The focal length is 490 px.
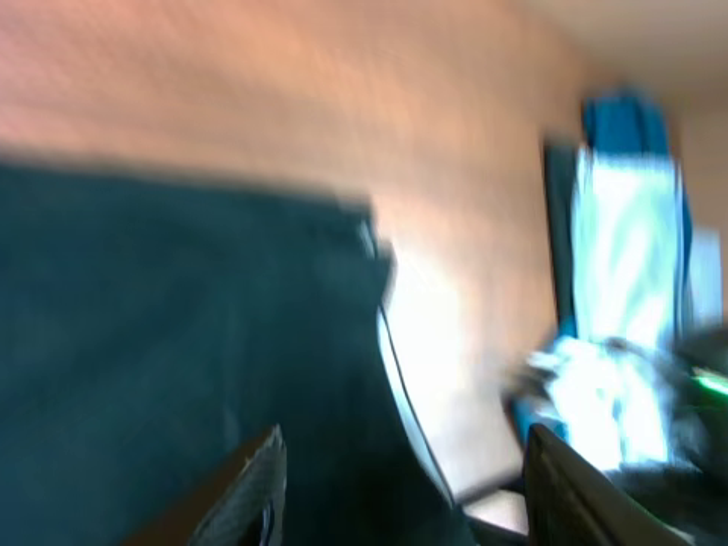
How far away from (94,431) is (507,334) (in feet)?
1.055

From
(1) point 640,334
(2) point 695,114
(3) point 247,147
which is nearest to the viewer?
(3) point 247,147

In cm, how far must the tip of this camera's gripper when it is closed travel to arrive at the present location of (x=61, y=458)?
19.8

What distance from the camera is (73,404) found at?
23.1 centimetres

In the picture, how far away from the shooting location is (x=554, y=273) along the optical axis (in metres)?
0.494

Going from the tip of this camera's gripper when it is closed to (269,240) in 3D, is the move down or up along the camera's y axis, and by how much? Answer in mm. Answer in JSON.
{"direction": "up", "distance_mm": 53}

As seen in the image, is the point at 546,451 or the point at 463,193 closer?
the point at 546,451

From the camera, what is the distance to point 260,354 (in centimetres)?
28.8

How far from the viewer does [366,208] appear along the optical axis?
0.347 m

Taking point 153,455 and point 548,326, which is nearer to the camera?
point 153,455

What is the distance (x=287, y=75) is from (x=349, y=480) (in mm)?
261

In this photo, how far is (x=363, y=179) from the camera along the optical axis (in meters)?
0.347

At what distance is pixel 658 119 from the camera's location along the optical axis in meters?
0.602

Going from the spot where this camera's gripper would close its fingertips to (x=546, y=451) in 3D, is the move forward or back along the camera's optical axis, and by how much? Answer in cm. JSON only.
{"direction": "back", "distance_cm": 1.7}

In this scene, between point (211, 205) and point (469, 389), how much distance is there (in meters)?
0.244

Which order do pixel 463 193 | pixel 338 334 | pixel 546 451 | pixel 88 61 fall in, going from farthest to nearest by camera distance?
pixel 463 193, pixel 338 334, pixel 88 61, pixel 546 451

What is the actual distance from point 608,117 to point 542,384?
33.9 centimetres

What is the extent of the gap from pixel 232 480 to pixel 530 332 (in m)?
0.424

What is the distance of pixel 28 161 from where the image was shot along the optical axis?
0.230 meters

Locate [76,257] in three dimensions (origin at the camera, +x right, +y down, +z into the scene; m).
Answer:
(-0.131, -0.007, 0.238)

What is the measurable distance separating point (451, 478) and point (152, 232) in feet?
0.898

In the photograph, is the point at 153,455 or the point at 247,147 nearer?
the point at 153,455

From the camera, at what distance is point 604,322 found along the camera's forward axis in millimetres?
519

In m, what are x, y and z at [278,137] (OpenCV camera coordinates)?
(-0.052, -0.083, 0.309)

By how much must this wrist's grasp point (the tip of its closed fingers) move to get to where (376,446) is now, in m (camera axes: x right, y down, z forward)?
(0.001, 0.083, 0.238)

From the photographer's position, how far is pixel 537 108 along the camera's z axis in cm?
50.2

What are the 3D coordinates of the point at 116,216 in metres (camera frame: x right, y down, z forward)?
(-0.119, -0.027, 0.249)
